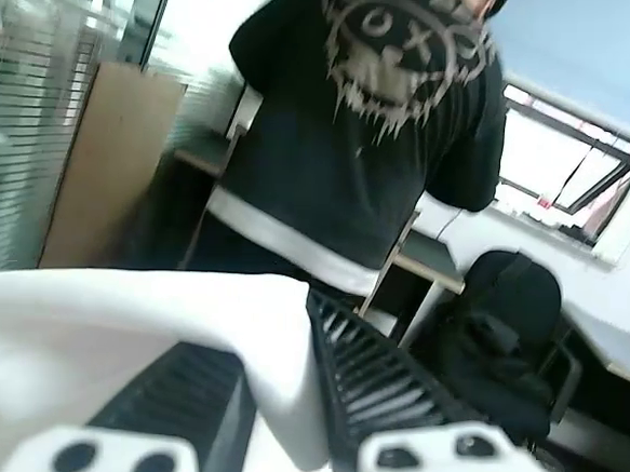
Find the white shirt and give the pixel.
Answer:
(129,325)

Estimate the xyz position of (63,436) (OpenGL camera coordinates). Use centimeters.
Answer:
(-3.9, -3.1, -7.7)

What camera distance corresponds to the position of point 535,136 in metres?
2.450

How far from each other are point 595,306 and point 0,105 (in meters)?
2.738

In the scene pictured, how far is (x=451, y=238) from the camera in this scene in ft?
8.612

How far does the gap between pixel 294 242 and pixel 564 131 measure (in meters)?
2.030

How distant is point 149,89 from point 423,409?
176.3 centimetres

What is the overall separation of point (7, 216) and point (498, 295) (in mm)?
2047

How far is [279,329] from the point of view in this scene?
0.387 ft

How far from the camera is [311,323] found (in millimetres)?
123

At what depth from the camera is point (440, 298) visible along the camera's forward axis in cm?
250.6

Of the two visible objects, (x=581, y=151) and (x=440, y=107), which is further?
(x=581, y=151)

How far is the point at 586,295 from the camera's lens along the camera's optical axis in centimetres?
258.2

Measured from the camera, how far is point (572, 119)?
238.0 centimetres

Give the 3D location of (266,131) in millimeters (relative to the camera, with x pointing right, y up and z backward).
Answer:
(-93, 201, -929)

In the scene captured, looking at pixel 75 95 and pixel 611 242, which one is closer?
pixel 75 95

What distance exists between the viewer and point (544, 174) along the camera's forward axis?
248.6cm

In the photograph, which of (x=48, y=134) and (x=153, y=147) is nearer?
(x=48, y=134)
